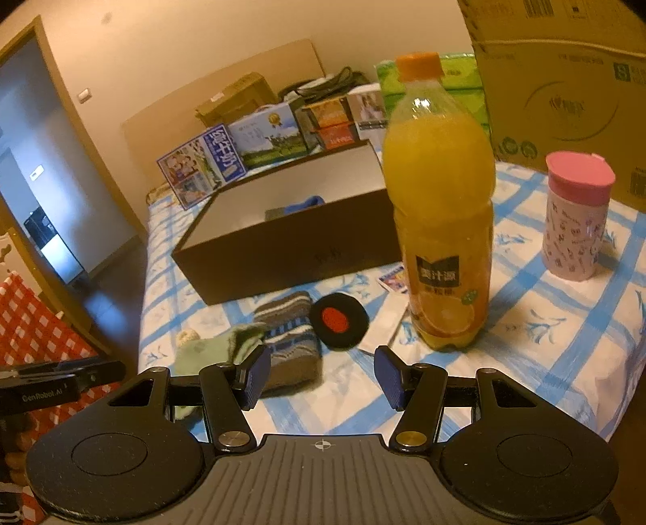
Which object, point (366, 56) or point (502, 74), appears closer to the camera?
point (502, 74)

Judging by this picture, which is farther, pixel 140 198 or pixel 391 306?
pixel 140 198

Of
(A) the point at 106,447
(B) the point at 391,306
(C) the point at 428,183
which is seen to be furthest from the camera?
(B) the point at 391,306

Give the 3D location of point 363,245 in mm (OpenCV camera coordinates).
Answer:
(54, -44, 407)

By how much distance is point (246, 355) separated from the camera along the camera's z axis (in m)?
0.361

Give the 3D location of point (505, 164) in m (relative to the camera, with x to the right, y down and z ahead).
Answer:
(0.387, -0.241, 0.524)

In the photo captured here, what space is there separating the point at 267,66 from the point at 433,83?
6.232 ft

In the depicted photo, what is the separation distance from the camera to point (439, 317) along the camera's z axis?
265mm

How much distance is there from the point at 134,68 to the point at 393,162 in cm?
194.2

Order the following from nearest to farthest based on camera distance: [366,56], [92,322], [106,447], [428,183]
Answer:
[106,447], [428,183], [366,56], [92,322]

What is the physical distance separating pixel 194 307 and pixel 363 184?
409 millimetres

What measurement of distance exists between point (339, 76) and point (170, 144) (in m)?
1.062

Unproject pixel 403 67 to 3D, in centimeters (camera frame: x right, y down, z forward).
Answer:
(5.1, -13.4, 15.3)

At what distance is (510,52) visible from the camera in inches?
13.69

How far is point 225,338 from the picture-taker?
36.9 cm

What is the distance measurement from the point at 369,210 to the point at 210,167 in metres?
0.842

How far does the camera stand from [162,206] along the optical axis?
121.8 cm

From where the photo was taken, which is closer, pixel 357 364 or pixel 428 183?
pixel 428 183

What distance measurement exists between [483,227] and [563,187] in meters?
0.148

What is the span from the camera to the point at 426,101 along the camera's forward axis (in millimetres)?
166

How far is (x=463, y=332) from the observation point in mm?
272

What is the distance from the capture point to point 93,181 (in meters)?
2.165

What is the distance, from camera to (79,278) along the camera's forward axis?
2499 mm
